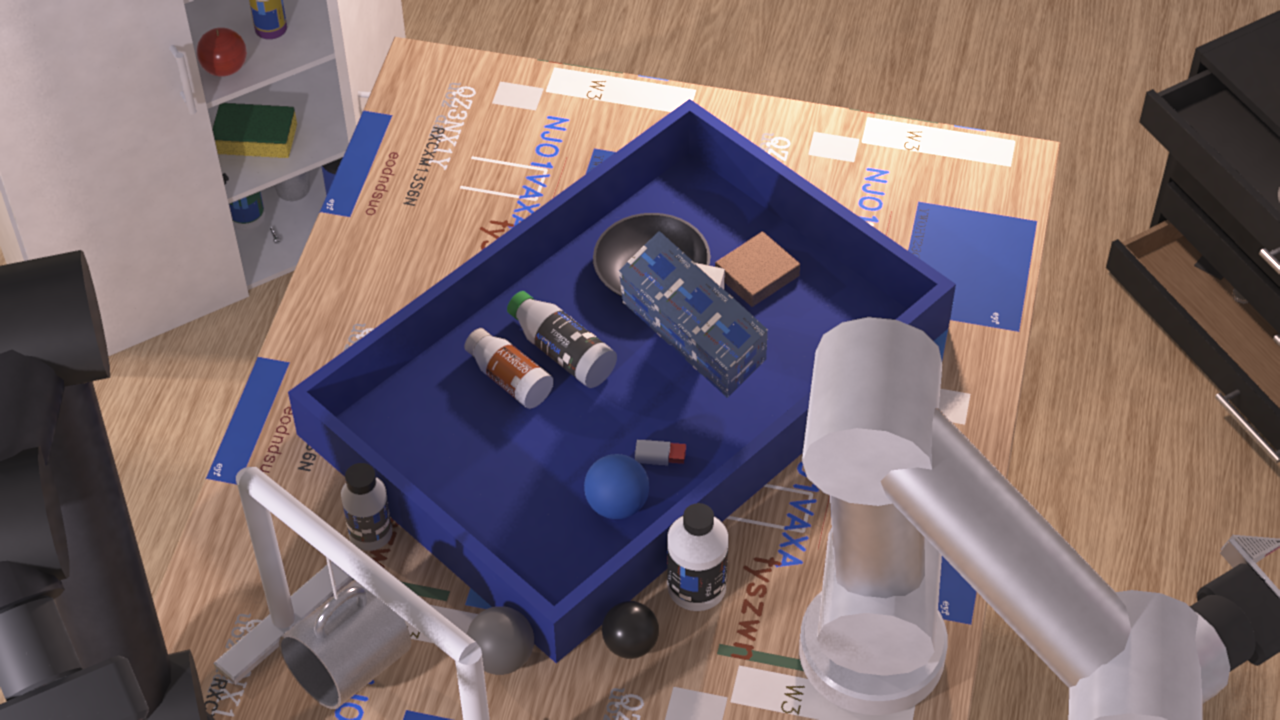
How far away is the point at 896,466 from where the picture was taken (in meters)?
1.89

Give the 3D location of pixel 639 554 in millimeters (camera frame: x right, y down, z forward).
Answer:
(0, 192, 2228)

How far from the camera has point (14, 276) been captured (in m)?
1.77

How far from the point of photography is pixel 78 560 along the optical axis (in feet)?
6.22

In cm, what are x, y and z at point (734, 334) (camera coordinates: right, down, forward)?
(9.6, -2.6, 229.7)

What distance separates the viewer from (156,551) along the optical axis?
10.438ft

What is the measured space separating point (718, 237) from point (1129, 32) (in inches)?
59.26

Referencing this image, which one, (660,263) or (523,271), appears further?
(523,271)

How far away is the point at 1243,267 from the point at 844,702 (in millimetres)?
1388

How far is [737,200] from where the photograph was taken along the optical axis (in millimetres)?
2608

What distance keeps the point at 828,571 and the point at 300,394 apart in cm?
59.3

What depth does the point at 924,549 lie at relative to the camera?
208.1 cm

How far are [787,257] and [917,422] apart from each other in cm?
67.5

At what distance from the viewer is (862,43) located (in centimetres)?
380.5

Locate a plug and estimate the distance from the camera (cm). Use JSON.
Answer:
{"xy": [659, 452], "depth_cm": 236.6}

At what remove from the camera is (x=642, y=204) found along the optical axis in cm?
260.5

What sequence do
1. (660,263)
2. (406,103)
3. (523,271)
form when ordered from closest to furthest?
(660,263)
(523,271)
(406,103)

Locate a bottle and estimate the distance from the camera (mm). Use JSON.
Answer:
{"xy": [697, 559], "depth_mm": 2198}

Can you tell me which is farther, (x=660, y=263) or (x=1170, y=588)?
(x=1170, y=588)
